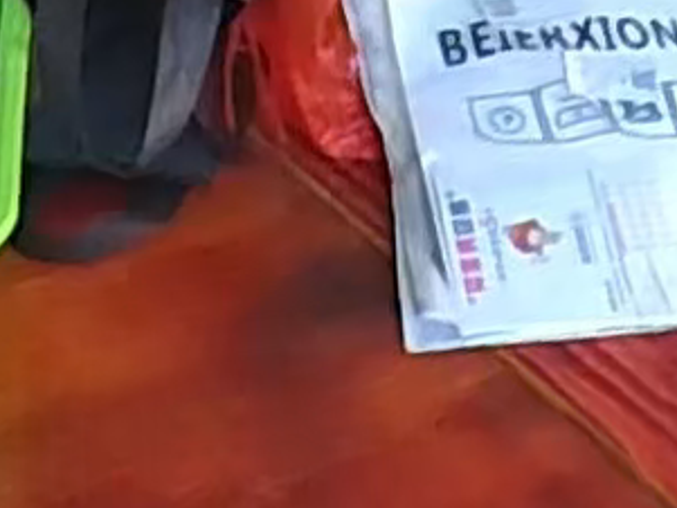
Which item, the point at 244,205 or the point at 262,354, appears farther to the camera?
the point at 244,205

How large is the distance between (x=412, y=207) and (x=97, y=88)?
0.493ft

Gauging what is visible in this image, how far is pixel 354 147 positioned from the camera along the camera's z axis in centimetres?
74.6

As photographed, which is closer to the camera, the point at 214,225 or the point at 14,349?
the point at 14,349

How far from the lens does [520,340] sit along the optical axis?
0.64m

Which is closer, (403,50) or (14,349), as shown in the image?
(14,349)

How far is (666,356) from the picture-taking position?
636mm

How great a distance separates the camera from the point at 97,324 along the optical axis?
642 mm

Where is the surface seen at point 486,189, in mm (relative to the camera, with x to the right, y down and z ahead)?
(68, -29, 679)

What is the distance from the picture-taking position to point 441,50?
2.423 ft

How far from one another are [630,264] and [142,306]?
217 millimetres

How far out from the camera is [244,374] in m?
0.62

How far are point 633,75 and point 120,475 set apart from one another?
12.83 inches

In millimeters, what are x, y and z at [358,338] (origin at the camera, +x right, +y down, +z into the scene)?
(9, 36, 636)

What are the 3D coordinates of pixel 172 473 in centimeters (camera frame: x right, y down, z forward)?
(-6.3, 8.3, 57.0)

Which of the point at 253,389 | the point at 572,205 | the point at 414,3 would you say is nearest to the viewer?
the point at 253,389

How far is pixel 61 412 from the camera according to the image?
59.9cm

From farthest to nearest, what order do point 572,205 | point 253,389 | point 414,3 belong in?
1. point 414,3
2. point 572,205
3. point 253,389

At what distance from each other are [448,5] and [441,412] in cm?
24.6

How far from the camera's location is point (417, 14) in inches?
29.53

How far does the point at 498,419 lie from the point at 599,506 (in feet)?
0.19

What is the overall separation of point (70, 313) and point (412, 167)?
0.17 m

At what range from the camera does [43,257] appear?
2.185 feet
